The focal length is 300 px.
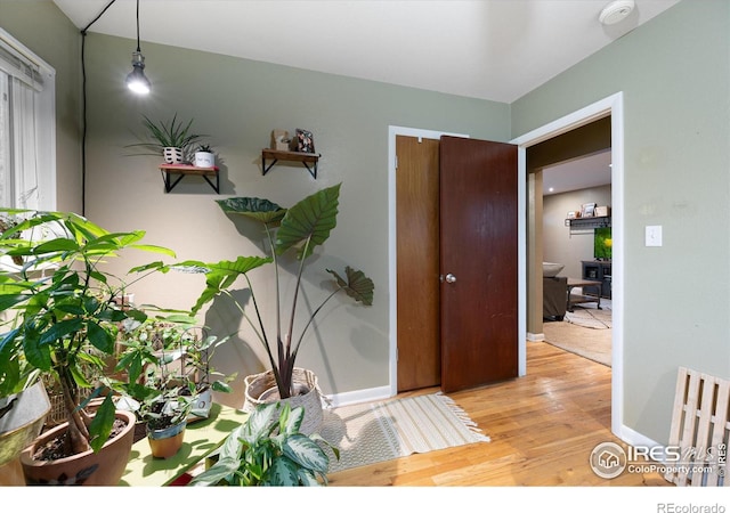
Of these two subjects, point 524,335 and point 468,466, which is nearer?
point 468,466

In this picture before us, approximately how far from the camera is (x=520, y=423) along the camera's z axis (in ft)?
6.47

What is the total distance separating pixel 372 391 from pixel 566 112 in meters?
2.49

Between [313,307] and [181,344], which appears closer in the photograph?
[181,344]

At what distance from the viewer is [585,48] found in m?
1.91

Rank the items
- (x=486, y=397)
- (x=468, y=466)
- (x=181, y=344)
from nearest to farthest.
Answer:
(x=181, y=344) < (x=468, y=466) < (x=486, y=397)

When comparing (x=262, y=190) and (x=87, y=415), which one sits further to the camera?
(x=262, y=190)

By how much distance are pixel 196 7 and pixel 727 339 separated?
3.09 meters

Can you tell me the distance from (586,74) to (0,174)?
131 inches

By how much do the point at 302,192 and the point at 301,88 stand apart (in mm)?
734

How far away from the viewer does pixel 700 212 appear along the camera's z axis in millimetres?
1478

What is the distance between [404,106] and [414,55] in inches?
16.2

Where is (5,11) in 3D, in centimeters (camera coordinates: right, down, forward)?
(-153, -104, 128)

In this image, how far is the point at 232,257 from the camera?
78.9 inches

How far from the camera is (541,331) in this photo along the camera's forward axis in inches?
143

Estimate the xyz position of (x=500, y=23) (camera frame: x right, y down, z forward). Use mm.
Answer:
(762, -1314, 1688)

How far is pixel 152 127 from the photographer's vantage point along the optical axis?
179cm

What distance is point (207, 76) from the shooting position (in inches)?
76.3

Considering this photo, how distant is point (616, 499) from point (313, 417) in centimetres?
147

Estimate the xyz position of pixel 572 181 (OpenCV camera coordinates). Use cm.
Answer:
(430, -155, 622)

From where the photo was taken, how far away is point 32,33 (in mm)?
1410

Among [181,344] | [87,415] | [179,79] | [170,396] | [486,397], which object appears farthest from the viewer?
[486,397]

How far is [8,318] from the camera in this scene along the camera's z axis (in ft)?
4.39
